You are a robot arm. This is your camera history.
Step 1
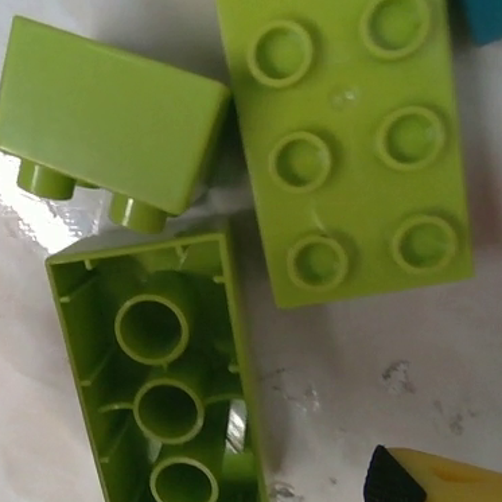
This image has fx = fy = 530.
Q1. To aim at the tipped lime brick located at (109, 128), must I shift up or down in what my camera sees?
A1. up

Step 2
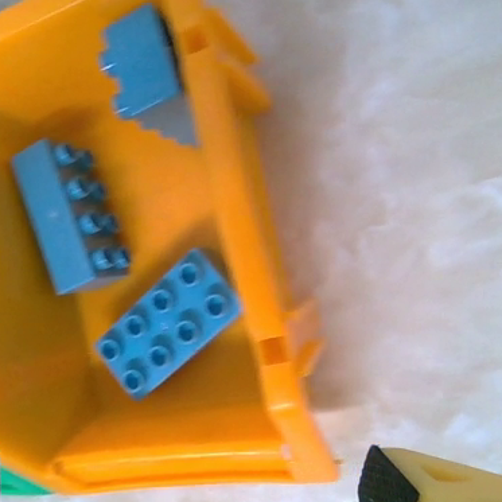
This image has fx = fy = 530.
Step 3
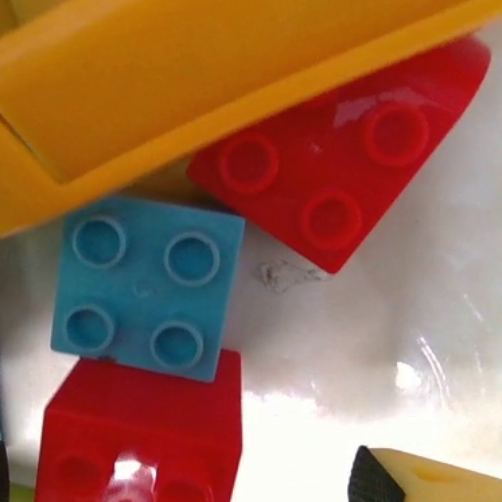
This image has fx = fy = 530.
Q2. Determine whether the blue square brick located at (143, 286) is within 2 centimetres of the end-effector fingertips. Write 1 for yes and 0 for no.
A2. 0

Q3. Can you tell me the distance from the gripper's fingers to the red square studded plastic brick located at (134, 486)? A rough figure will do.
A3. 1 centimetre

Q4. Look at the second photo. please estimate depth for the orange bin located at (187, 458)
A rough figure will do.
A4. 19 centimetres

